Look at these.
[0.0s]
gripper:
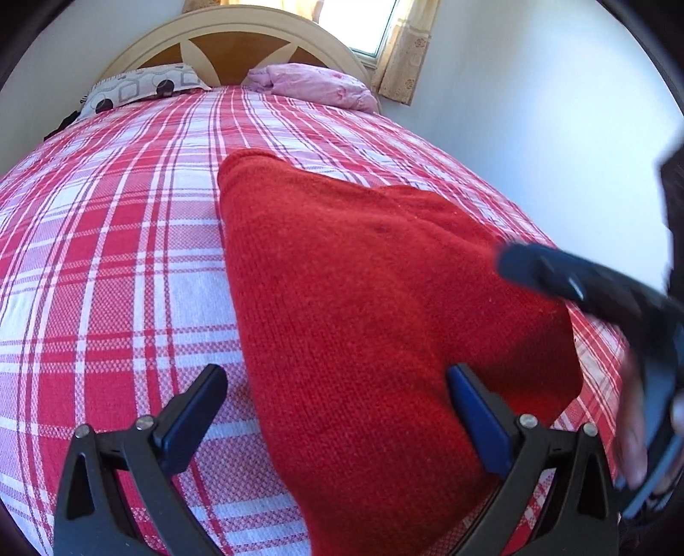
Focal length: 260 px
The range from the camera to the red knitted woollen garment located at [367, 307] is 104 mm.
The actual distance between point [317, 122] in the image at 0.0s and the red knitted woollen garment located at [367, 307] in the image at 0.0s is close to 627 mm.
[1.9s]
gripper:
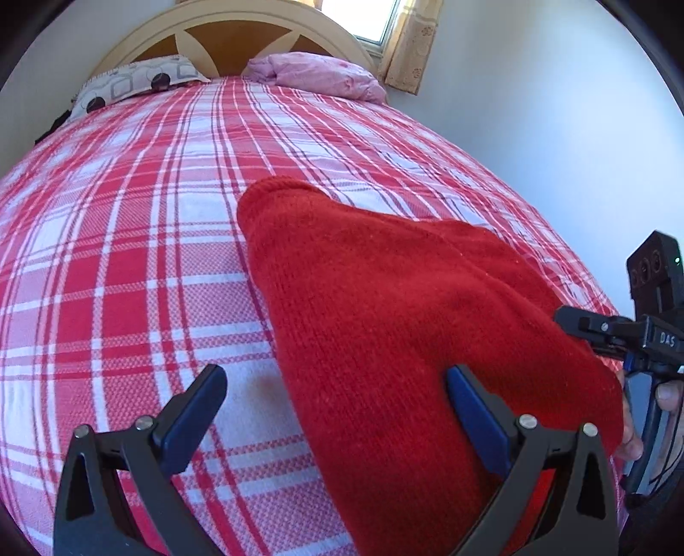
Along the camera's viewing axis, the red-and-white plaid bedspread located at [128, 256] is 142 mm out.
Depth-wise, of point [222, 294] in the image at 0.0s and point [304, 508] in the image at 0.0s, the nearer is point [304, 508] in the image at 0.0s.
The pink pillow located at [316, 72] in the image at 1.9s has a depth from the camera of 774 mm.
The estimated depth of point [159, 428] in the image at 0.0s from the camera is 61 mm.
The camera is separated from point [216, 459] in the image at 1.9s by 92 mm.
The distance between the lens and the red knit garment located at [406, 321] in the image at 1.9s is 110 mm.
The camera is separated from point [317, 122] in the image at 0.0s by 556 mm.
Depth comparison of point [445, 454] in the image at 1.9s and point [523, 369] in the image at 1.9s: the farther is point [523, 369] in the image at 1.9s.
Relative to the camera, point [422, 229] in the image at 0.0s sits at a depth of 170 mm.
